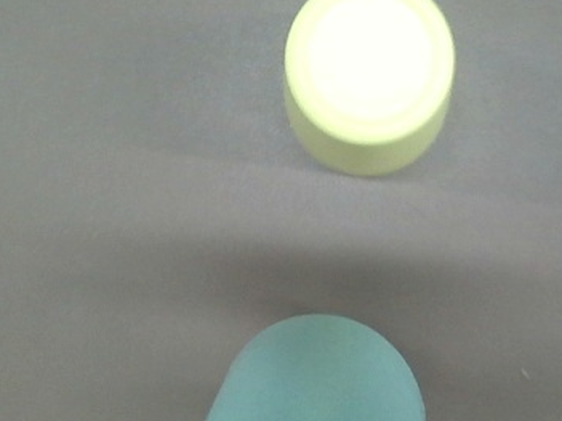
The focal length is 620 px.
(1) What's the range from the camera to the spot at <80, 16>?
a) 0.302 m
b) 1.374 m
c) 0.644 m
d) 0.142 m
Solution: a
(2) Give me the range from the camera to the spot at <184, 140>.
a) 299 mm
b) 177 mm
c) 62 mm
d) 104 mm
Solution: a
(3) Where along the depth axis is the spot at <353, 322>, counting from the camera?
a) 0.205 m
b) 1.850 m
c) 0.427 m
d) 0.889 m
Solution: a
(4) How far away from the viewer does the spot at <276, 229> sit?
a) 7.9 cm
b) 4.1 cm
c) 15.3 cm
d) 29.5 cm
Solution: d
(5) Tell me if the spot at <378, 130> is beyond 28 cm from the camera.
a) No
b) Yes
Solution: a
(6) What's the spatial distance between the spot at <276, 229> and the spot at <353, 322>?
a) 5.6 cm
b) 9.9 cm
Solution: b
